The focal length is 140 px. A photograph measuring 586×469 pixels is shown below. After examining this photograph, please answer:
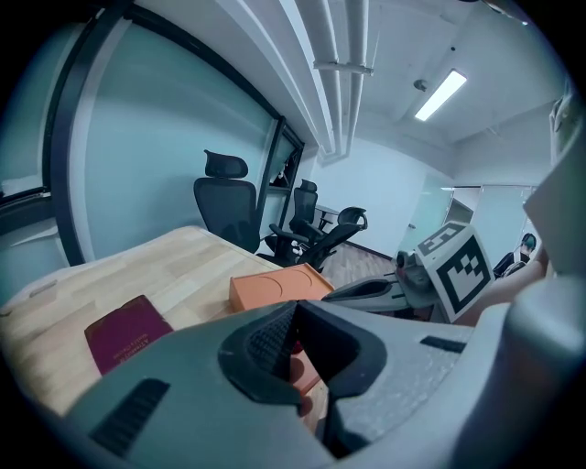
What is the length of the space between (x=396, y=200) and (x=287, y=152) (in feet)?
8.660

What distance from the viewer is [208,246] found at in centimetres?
50.2

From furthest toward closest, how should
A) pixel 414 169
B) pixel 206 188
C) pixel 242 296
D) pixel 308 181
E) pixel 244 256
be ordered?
pixel 414 169, pixel 308 181, pixel 206 188, pixel 244 256, pixel 242 296

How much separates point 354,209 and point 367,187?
8.047 ft

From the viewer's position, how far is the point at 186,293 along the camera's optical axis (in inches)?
11.34

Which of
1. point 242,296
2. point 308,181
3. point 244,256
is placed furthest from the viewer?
point 308,181

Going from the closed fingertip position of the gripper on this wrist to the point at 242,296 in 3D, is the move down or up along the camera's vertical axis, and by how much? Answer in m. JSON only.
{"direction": "down", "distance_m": 0.079}

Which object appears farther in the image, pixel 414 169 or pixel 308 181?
pixel 414 169

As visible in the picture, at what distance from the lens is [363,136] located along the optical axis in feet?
8.699

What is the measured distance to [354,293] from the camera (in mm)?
185

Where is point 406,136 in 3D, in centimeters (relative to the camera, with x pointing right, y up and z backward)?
(264.4, 233.0, -231.7)

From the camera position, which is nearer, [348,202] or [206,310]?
[206,310]

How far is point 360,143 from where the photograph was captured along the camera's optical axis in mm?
2708

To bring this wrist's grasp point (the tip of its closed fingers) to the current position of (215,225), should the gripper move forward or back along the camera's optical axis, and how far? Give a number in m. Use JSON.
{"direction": "forward", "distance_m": 0.584}

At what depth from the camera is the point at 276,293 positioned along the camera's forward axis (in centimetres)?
31.0

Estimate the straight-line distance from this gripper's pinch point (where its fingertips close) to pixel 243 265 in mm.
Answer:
418

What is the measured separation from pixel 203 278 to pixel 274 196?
191.1 cm

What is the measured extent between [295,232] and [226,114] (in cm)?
160.7

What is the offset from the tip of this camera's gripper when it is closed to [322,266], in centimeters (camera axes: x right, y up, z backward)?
(25.6, -25.6, -118.5)

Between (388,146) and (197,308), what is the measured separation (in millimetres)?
3995

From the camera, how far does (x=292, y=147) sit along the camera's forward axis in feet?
6.959

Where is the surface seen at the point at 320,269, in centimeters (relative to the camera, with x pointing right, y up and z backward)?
(23.8, -34.6, -130.0)

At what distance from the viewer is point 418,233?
2731 millimetres

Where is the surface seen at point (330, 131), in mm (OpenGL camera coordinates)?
(548, 1627, -1855)

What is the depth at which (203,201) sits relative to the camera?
615 mm

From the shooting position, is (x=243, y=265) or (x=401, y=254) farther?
(x=243, y=265)

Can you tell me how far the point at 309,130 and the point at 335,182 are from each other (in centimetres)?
167.2
